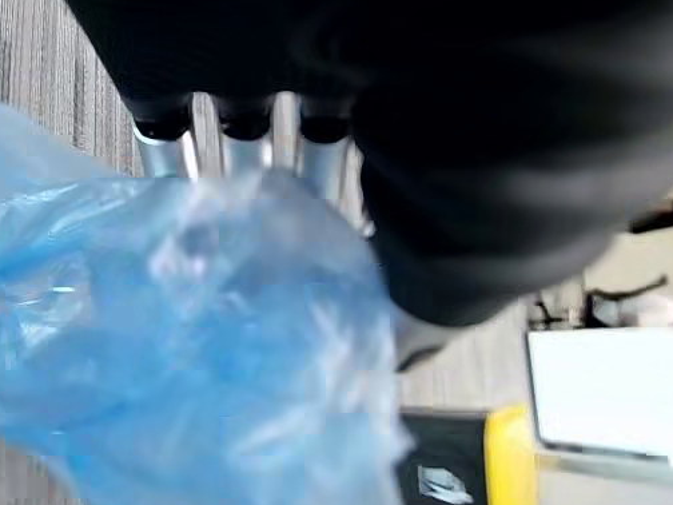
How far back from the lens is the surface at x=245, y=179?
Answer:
Estimated at 0.127 metres.
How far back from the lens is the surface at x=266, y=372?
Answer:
Estimated at 0.108 metres.
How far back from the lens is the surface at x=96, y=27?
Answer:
Estimated at 0.084 metres.
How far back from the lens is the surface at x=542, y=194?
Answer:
Estimated at 0.071 metres.
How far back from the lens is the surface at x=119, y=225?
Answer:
Estimated at 0.135 metres.
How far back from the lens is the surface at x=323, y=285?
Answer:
Estimated at 0.120 metres.
